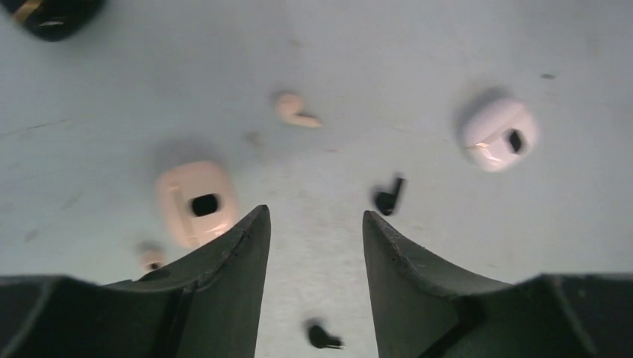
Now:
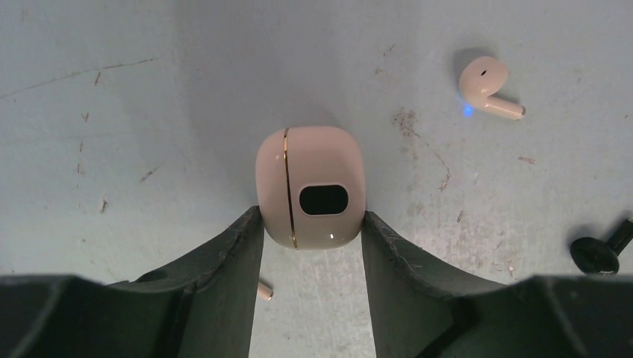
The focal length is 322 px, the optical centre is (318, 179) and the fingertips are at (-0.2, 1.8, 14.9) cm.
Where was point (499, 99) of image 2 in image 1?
[303, 116]
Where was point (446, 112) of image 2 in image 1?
[275, 128]
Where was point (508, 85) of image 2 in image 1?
[308, 108]
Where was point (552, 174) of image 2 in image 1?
[349, 158]
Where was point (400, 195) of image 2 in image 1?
[259, 186]
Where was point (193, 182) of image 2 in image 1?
[107, 206]
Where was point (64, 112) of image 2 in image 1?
out of view
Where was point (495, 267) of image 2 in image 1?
[334, 225]
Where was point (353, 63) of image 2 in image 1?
[211, 107]
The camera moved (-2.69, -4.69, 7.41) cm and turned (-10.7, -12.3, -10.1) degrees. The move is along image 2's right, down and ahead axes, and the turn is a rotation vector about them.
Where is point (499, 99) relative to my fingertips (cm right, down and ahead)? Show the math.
Same point in image 1: (303, 116)
Lens distortion: small
Without the rotation = (303, 116) rotated by (10.7, 12.3, 10.1) degrees = (392, 53)
Parallax in x = 392 - 499 = -107 px
Pixels from centre = 392 - 318 = 74 px
Depth = (focal length × move right - pixels from centre × move ahead) / parallax = (322 × (-2.69) - 74 × 7.41) / (-107) = (-866.18 - 548.34) / (-107) = -1414.52 / (-107) = 13.2 cm
Right of the camera = (x - centre x) × depth / focal length = (499 - 318) × 13.2 / 322 = 7.4 cm
Down from the camera = (y - centre y) × depth / focal length = (99 - 179) × 13.2 / 322 = -3.3 cm
Offset = (right, down, depth) - fingertips = (7.4, -3.3, 13.2) - (-0.2, 1.8, 14.9) = (7.6, -5.1, -1.7) cm
Would closing now pinch that exact spot? no
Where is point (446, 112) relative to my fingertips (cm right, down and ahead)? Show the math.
Same point in image 1: (275, 128)
Lens distortion: small
Without the rotation = (275, 128) rotated by (10.7, 12.3, 10.1) degrees = (359, 63)
Parallax in x = 359 - 446 = -87 px
Pixels from centre = 359 - 318 = 41 px
Depth = (focal length × move right - pixels from centre × move ahead) / parallax = (322 × (-2.69) - 41 × 7.41) / (-87) = (-866.18 - 303.81) / (-87) = -1169.99 / (-87) = 13.4 cm
Right of the camera = (x - centre x) × depth / focal length = (446 - 318) × 13.4 / 322 = 5.3 cm
Down from the camera = (y - centre y) × depth / focal length = (112 - 179) × 13.4 / 322 = -2.8 cm
Offset = (right, down, depth) - fingertips = (5.3, -2.8, 13.4) - (-0.2, 1.8, 14.9) = (5.5, -4.6, -1.5) cm
Would closing now pinch that exact spot? no
